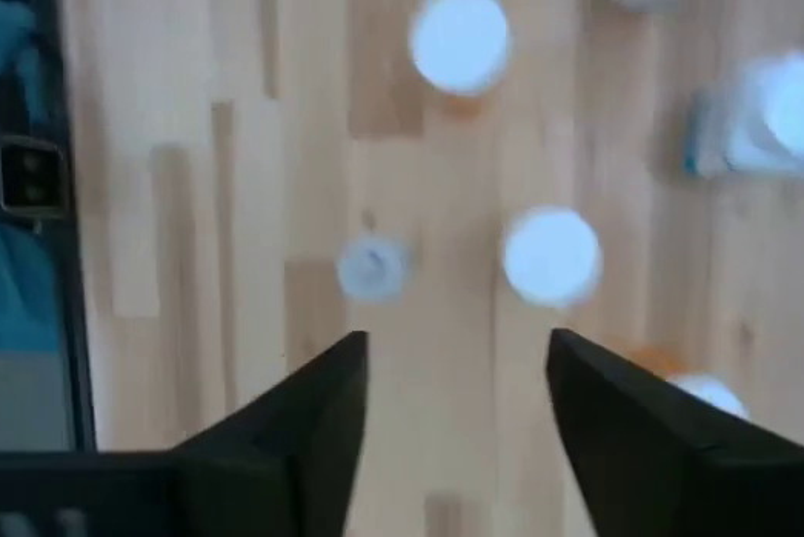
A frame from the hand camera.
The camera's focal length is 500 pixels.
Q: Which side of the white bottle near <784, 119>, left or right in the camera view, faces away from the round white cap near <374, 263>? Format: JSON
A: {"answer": "right"}
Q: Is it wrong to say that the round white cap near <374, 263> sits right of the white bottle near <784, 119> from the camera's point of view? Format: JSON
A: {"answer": "yes"}
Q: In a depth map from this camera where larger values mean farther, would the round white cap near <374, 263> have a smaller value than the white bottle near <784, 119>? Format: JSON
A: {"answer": "no"}
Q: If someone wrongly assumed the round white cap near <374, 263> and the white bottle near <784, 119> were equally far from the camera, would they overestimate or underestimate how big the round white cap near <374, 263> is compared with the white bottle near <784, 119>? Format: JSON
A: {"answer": "underestimate"}
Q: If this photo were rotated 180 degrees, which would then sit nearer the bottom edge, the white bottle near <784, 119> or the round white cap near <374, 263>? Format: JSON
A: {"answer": "the white bottle"}
